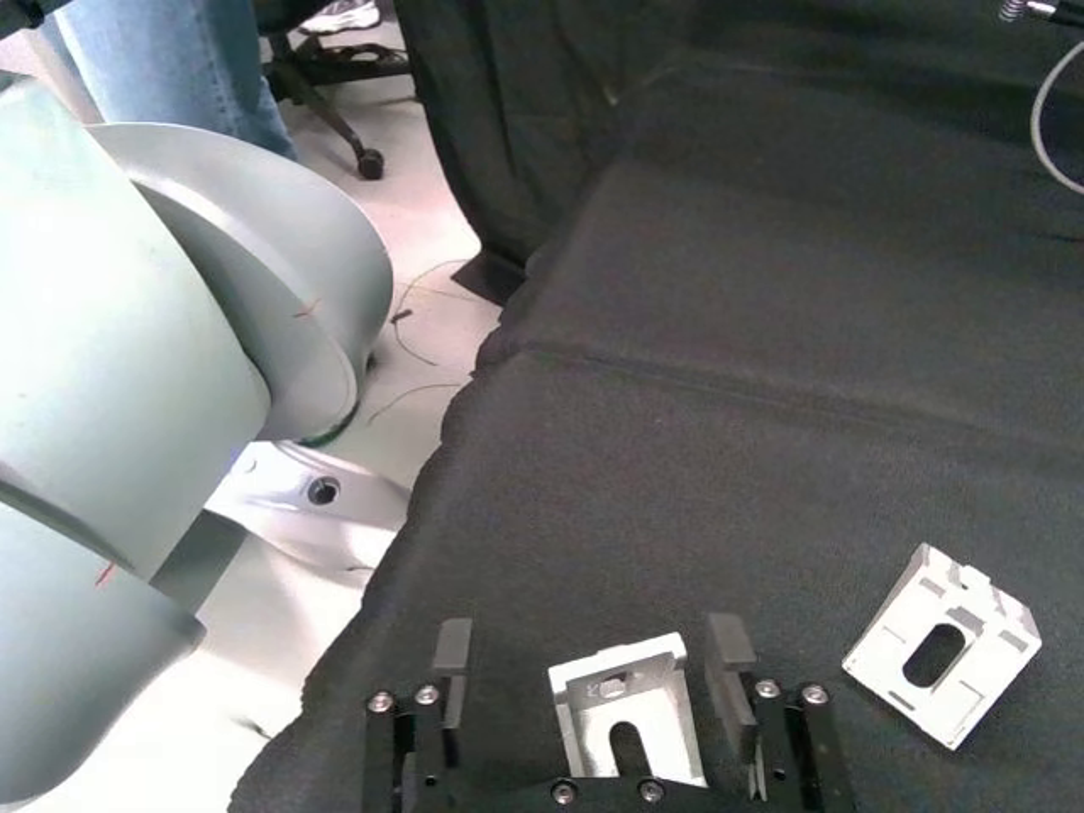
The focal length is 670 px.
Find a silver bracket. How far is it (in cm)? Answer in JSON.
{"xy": [630, 685], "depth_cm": 17.5}
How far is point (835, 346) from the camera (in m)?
0.279
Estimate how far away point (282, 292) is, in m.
0.305
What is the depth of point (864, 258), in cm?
31.0
